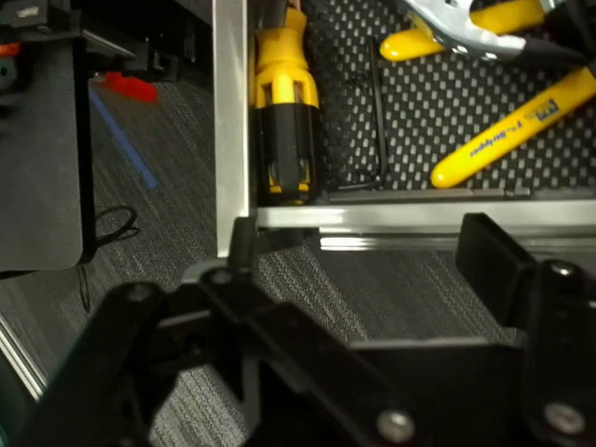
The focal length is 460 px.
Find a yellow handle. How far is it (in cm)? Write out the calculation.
Position in the image: (518, 130)
Edge pixels: (505, 116), (522, 143)
Size in pixels = sqrt((522 - 505)^2 + (143 - 116)^2) = 32 px
Real size ≈ 1.6 cm
Depth = focal length * real size / size in pixels = 460 * 1.6 / 32 = 23.0 cm
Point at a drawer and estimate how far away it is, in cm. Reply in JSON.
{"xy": [434, 216], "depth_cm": 20.9}
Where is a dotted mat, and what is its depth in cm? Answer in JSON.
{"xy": [415, 130], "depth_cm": 24.8}
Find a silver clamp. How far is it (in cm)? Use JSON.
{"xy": [453, 22], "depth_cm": 20.5}
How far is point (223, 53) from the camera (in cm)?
22.4
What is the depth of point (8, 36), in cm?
31.6
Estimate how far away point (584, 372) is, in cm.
7.4
